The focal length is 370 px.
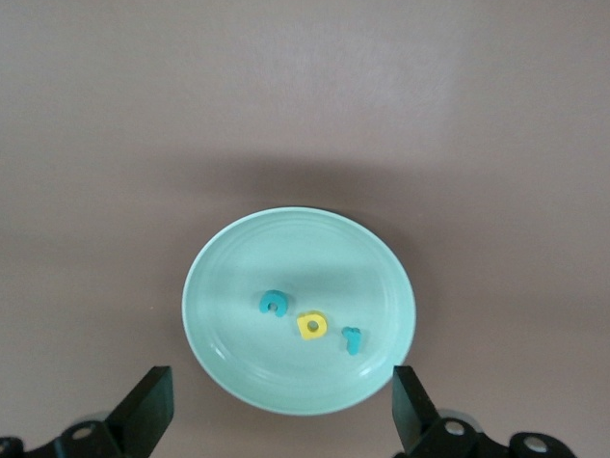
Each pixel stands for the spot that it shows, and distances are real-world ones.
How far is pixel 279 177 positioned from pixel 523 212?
0.204 metres

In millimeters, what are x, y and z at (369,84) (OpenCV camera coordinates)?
(50, -111, 286)

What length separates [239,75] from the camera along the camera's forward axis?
0.290 meters

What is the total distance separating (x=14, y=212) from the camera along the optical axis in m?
0.332

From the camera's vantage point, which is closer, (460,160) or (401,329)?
(460,160)

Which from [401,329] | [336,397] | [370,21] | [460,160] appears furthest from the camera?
[336,397]

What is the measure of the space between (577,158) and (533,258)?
0.087 metres

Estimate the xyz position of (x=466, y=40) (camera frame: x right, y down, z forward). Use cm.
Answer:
(11.9, -13.9, 27.4)

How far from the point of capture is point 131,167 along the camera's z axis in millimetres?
315

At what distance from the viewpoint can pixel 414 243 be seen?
12.58 inches

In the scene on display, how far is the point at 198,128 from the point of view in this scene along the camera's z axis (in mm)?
303

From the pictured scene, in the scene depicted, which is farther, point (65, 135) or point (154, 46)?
point (65, 135)

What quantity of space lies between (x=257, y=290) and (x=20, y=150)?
0.768 ft

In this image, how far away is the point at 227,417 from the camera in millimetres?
384

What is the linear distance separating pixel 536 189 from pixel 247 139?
0.239 m

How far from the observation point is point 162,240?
332mm

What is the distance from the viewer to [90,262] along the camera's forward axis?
0.342 meters

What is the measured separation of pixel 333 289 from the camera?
0.330 meters

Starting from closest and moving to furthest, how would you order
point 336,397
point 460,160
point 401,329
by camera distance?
point 460,160
point 401,329
point 336,397

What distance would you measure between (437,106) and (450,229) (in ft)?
0.329

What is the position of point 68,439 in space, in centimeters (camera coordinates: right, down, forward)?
(-6.4, 5.7, 10.1)

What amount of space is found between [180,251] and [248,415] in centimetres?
18.6
